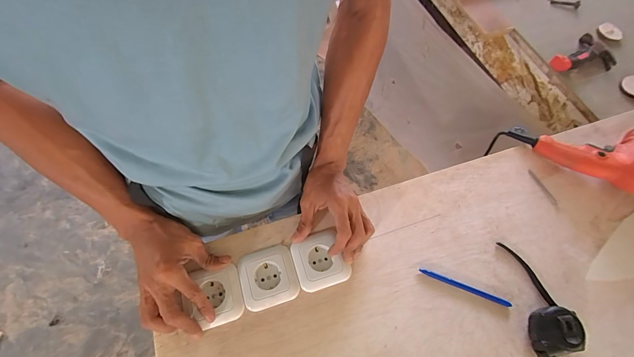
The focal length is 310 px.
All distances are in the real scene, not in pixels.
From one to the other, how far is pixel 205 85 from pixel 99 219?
129.0 centimetres

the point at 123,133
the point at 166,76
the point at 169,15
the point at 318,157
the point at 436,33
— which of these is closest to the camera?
the point at 169,15

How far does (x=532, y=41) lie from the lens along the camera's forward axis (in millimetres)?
758

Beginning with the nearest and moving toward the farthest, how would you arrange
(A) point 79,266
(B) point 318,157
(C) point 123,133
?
(C) point 123,133, (B) point 318,157, (A) point 79,266

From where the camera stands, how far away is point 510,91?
33.78 inches

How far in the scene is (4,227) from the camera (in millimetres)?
1218

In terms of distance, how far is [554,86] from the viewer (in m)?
0.73

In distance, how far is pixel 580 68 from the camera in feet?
2.33

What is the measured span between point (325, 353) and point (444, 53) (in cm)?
100.1

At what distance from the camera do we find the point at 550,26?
2.517 feet

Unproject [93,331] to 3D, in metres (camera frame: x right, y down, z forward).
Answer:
(-0.788, 0.539, 1.091)

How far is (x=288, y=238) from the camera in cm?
48.7

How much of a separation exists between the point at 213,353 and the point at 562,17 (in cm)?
106.4

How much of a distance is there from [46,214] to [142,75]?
1.39 meters

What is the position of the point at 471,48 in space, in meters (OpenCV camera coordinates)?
(0.467, -0.392, 0.937)

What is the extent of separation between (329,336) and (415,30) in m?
1.09

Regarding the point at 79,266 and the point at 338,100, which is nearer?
the point at 338,100

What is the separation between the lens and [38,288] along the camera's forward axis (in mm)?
1131

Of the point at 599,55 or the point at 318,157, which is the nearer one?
the point at 318,157

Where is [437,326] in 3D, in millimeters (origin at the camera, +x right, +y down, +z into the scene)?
(171, 209, 438)

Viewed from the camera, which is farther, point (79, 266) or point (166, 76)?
point (79, 266)

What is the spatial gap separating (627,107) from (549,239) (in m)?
0.40

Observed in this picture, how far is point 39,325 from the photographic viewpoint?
3.565ft
